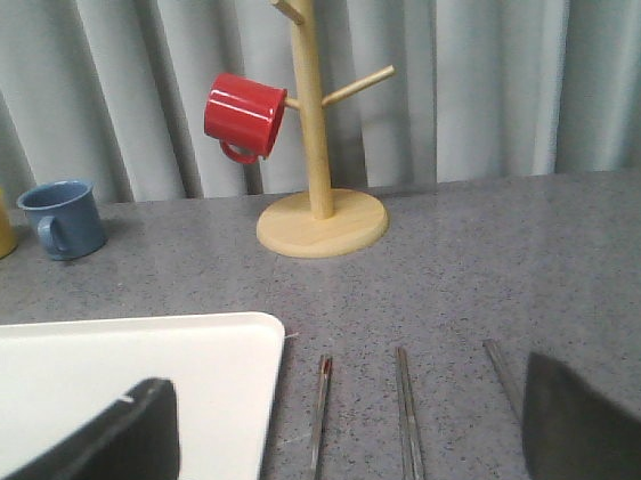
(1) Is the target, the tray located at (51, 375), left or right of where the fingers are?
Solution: left
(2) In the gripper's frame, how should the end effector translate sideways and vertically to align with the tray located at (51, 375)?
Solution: Shift 23.7 cm left and 17.3 cm down.
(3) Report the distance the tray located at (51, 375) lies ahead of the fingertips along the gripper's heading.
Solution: 29.0 cm from the fingertips.
